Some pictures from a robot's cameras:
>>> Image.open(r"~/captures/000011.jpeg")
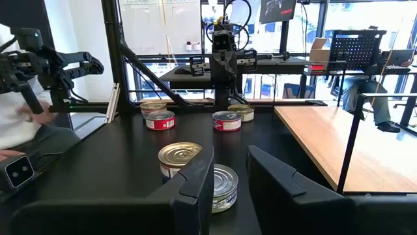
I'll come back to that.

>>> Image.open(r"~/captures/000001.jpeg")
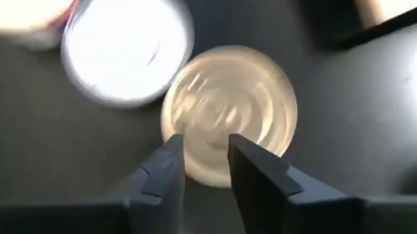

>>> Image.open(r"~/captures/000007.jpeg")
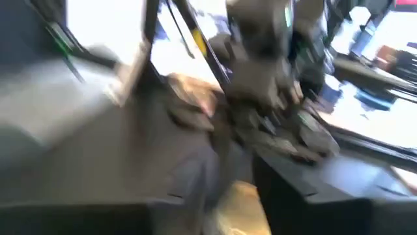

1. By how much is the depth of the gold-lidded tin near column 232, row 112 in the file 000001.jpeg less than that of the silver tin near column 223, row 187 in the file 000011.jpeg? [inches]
7.1 in
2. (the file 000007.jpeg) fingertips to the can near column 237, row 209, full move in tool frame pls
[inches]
0.8 in to the right, 5.4 in down, 4.1 in forward
